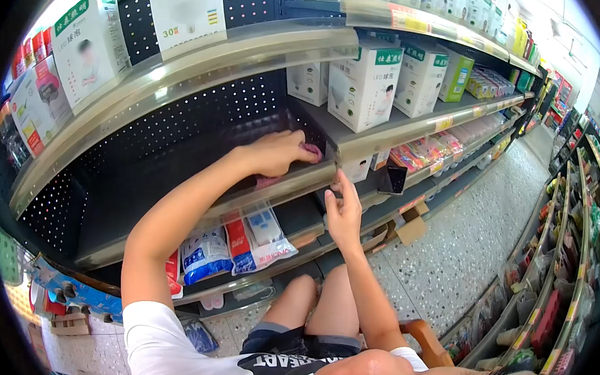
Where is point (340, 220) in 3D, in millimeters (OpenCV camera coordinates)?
(72, 58, 367)

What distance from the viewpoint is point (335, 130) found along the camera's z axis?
1.351 feet

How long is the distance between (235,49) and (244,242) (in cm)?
45.2

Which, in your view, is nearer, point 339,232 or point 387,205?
point 339,232

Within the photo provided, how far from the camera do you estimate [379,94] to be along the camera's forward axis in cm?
33.9

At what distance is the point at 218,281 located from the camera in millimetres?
698

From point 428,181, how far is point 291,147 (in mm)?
900

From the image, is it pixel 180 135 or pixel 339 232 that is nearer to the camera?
pixel 339 232

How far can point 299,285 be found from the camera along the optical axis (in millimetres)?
724

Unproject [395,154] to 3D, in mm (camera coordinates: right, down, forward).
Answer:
(332, -114, 674)

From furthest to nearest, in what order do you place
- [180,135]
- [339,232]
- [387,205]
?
[387,205] → [180,135] → [339,232]

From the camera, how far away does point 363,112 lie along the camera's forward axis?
361 mm

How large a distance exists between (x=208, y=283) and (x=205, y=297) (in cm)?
35.6

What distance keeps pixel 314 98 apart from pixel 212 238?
0.439 m

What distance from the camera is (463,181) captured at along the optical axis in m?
1.336

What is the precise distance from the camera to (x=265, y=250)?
0.516 metres

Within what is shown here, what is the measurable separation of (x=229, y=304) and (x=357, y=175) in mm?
909

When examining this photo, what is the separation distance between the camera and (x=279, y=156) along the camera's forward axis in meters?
0.330

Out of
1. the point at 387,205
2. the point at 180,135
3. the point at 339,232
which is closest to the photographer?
the point at 339,232

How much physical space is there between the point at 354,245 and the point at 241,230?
12.50 inches

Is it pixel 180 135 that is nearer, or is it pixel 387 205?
pixel 180 135

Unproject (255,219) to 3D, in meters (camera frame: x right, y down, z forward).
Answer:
(-0.126, 0.090, 0.576)

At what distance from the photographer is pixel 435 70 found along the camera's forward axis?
0.331 m
